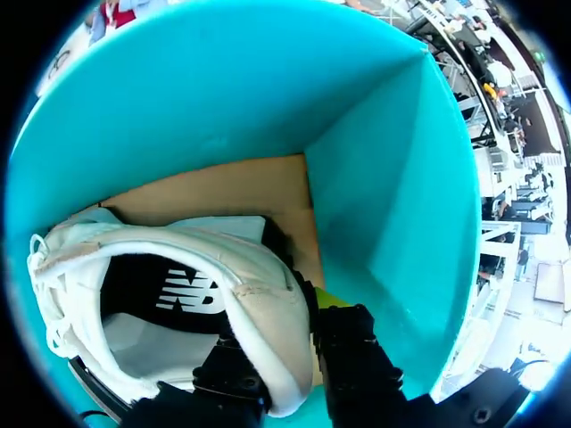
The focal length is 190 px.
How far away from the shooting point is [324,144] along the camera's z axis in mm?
122

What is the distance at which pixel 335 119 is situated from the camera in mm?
95

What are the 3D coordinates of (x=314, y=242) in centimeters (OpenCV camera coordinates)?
(1.5, 2.2, 17.0)

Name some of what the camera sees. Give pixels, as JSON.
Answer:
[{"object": "shoe", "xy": [258, 303]}]

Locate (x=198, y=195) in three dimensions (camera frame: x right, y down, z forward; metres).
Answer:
(-0.082, -0.019, 0.138)

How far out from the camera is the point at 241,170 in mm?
147

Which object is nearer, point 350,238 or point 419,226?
point 419,226

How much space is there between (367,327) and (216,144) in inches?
4.99

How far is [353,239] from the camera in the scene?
11.2cm

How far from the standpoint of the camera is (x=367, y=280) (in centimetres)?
10.5

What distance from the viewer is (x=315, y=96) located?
0.07 meters

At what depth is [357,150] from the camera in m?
0.09

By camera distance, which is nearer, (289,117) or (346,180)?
(289,117)

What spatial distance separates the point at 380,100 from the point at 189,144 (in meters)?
0.10

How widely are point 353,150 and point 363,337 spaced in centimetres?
9.1

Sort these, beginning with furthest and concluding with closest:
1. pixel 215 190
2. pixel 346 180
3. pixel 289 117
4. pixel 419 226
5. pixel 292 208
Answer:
pixel 292 208 → pixel 215 190 → pixel 346 180 → pixel 289 117 → pixel 419 226

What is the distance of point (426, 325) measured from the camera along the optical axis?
0.06m

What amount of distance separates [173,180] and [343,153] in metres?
0.13
